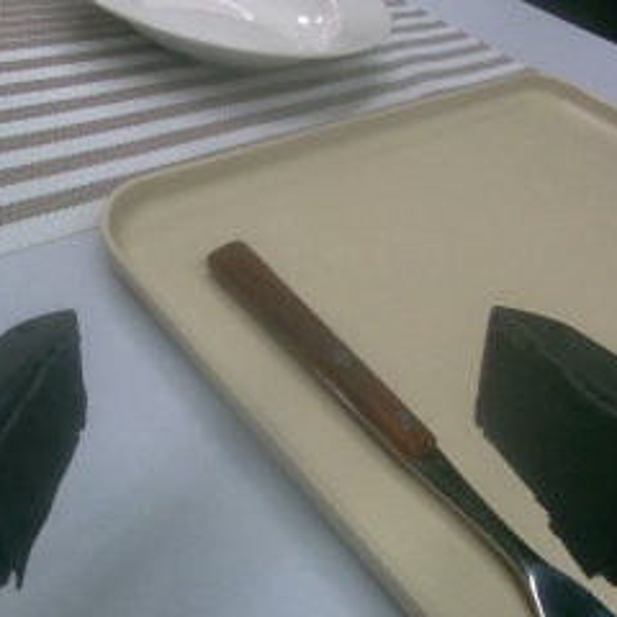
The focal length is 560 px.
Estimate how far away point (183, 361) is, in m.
0.19
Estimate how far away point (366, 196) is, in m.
0.27
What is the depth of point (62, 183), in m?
0.24
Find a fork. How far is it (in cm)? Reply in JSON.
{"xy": [350, 386], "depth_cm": 17.7}
